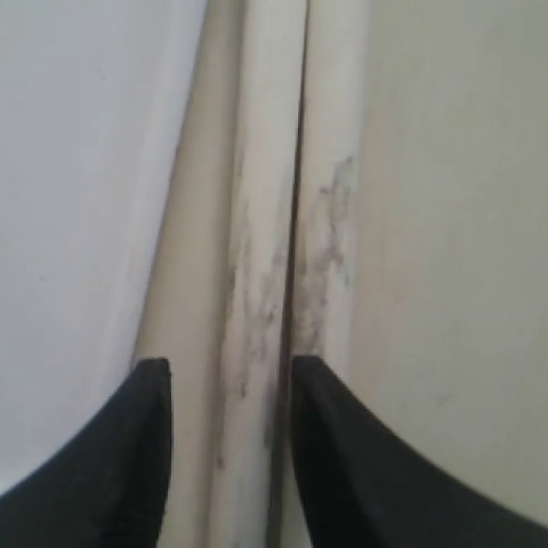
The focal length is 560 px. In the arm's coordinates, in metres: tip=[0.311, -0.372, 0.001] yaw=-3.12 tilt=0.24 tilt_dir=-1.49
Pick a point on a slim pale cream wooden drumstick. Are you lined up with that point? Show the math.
Slim pale cream wooden drumstick: at (274, 29)
Spot straight below the gripper: (233, 389)
Error right in the picture ≈ 0.009 m
Error up in the picture ≈ 0.079 m
Picture right, in the arm's axes = (cos(yaw), sin(yaw)) = (cos(-3.12), sin(-3.12)) = (-1.000, -0.022)
Picture up, in the arm's axes = (-sin(yaw), cos(yaw)) = (0.022, -1.000)
Move = error right × picture right + error up × picture up = 0.009 × (-1.000, -0.022) + 0.079 × (0.022, -1.000) = (-0.007, -0.079) m
Target = tip + move = (0.311, -0.372) + (-0.007, -0.079) = (0.304, -0.451) m
Distance to move = √((-0.007)² + (-0.079)²) = 0.079 m
Lined up (within 0.02 m)? 0.079 ≥ 0.02, so no
